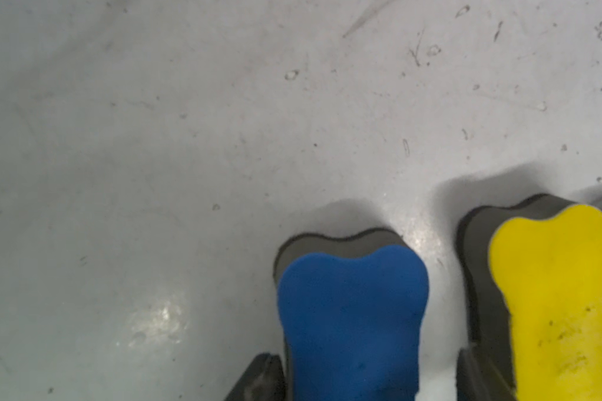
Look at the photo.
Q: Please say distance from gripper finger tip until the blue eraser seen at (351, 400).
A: 0.8 cm
